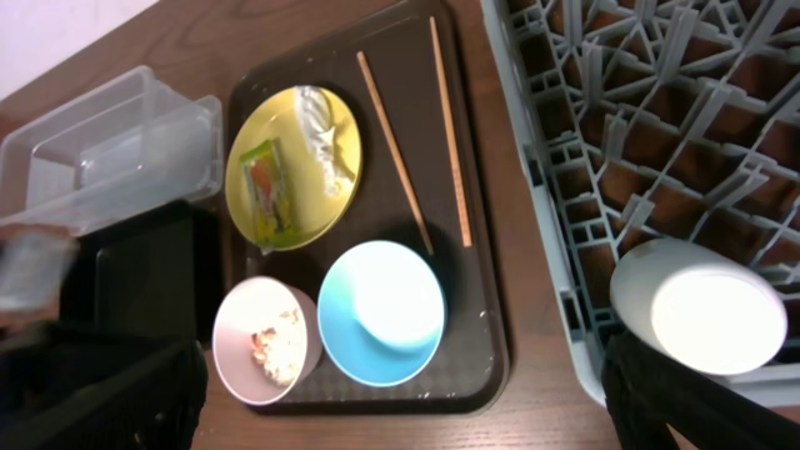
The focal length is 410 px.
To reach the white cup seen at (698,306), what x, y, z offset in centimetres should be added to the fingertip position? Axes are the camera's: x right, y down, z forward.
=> [15.2, 0.7, 10.7]
